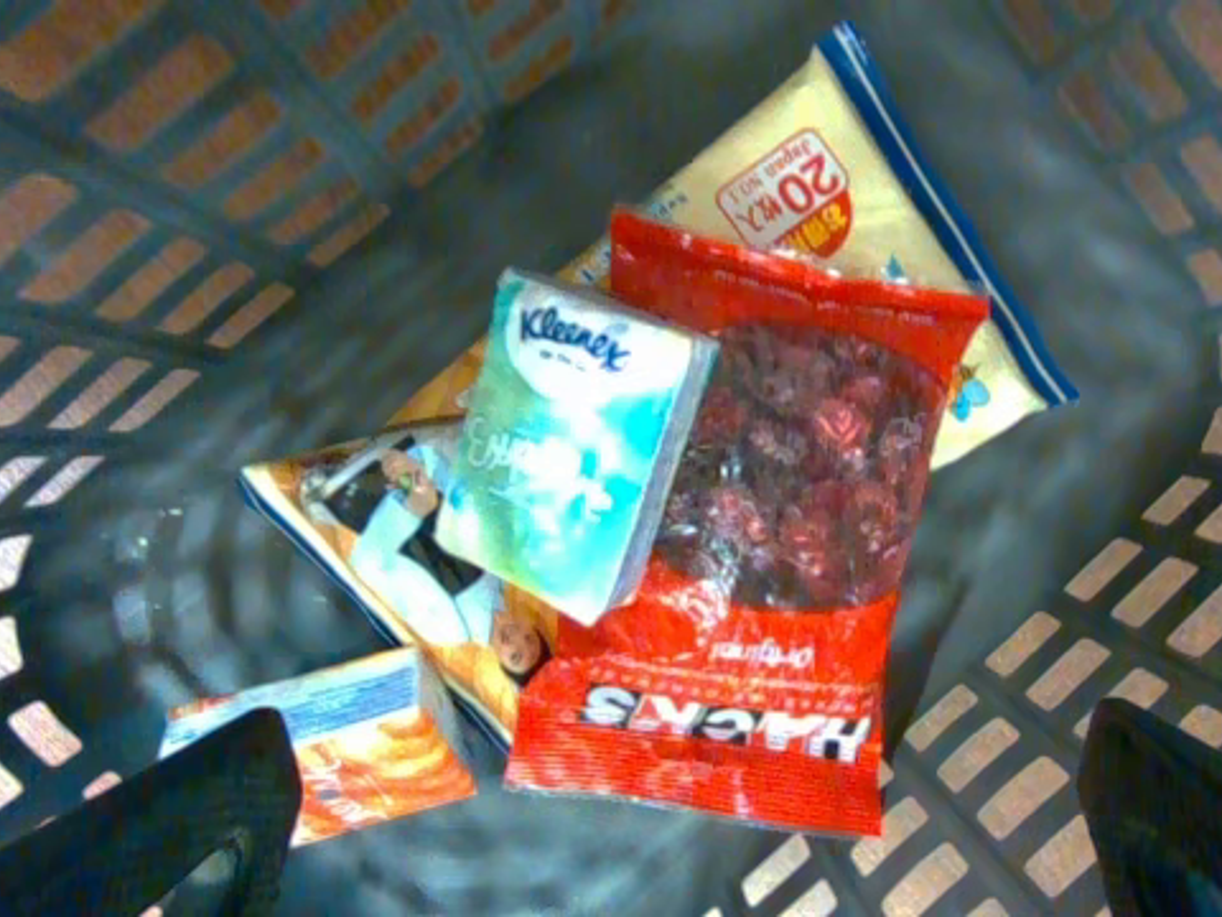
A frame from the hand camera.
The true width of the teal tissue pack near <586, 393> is 0.052 meters.
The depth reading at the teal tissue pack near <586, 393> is 0.191 meters.
